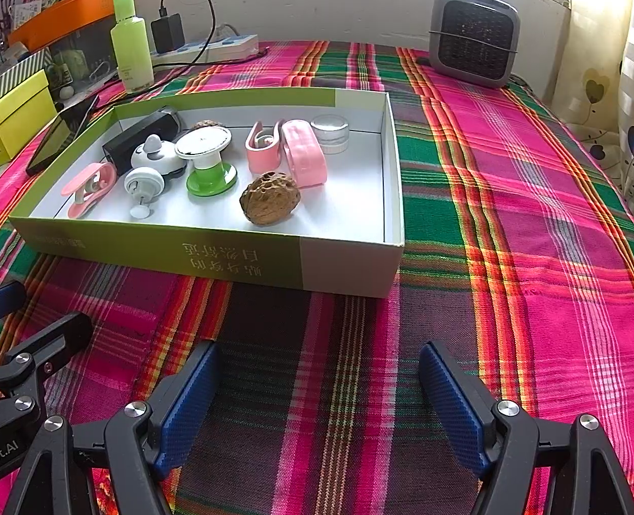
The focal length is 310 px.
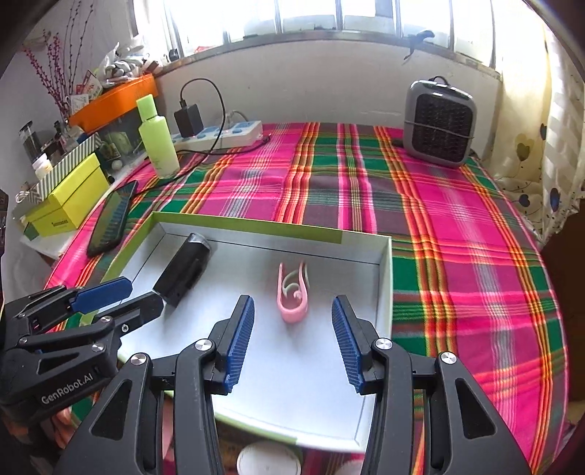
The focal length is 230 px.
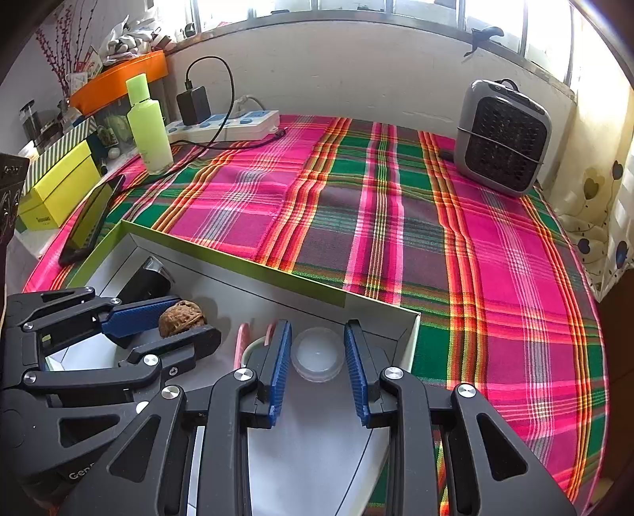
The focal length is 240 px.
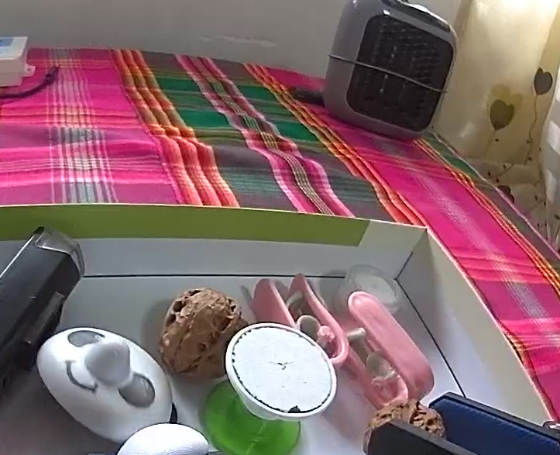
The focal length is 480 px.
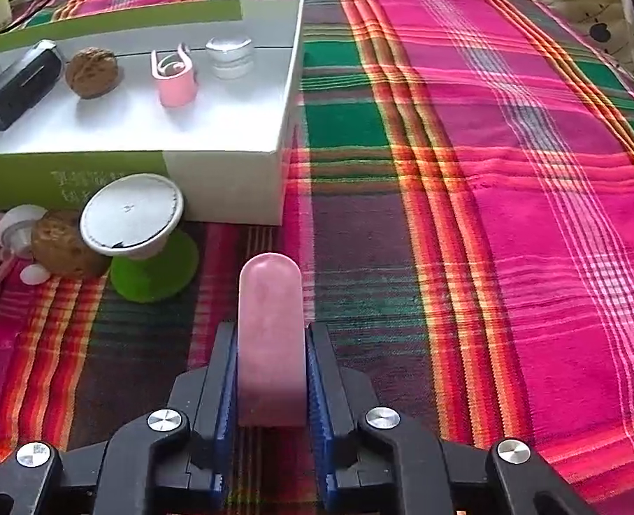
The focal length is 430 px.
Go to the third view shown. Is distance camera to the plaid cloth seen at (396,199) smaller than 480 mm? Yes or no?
yes

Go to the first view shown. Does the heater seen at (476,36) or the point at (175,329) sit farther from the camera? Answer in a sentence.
Measured from the camera, the farther of the heater seen at (476,36) and the point at (175,329) is the heater seen at (476,36).

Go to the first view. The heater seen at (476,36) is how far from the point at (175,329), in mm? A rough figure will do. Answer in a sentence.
The point at (175,329) and the heater seen at (476,36) are 438 mm apart.

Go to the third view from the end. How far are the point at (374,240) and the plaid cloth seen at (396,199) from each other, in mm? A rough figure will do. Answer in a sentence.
The estimated distance from the plaid cloth seen at (396,199) to the point at (374,240) is 63 mm.

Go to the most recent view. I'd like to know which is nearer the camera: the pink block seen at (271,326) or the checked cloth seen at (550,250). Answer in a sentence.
Of the pink block seen at (271,326) and the checked cloth seen at (550,250), the lower depth value goes to the pink block.

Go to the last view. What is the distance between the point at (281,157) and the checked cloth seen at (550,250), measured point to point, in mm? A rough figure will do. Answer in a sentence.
distance from the point at (281,157) to the checked cloth seen at (550,250) is roughly 111 mm

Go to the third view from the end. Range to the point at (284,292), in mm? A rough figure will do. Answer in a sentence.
The z-distance from the camera to the point at (284,292) is 136 mm.

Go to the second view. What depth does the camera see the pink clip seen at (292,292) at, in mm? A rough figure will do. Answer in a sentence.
The distance from the camera to the pink clip seen at (292,292) is 161 mm.

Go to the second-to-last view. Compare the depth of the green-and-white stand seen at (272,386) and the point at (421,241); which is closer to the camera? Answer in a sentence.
Of the two, the green-and-white stand seen at (272,386) and the point at (421,241), the one nearest the camera is the green-and-white stand seen at (272,386).

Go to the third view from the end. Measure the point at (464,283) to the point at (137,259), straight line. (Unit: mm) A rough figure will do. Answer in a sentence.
A string stretched from the point at (464,283) to the point at (137,259) would measure 273 mm.

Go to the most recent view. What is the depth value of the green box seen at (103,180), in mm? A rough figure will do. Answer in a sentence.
Along the camera's viewing axis, the green box seen at (103,180) is 140 mm out.

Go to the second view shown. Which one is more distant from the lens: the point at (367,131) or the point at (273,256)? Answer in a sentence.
Between the point at (367,131) and the point at (273,256), the greater distance from the camera belongs to the point at (367,131).

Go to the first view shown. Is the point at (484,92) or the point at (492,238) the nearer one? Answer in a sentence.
Of the point at (484,92) and the point at (492,238), the camera is closer to the point at (492,238).

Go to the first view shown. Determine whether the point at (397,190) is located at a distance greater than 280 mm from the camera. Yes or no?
no

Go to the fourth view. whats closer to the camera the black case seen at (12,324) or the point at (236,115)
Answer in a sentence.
Of the black case seen at (12,324) and the point at (236,115), the lower depth value goes to the black case seen at (12,324).

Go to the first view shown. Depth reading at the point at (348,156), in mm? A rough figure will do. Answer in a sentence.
The scene depth at the point at (348,156) is 199 mm.

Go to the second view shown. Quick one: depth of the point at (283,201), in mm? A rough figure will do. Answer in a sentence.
The depth of the point at (283,201) is 255 mm.

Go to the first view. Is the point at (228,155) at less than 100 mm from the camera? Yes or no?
no

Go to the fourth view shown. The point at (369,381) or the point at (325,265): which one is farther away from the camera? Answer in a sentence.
Looking at the point at (369,381) and the point at (325,265), the one further back is the point at (325,265).

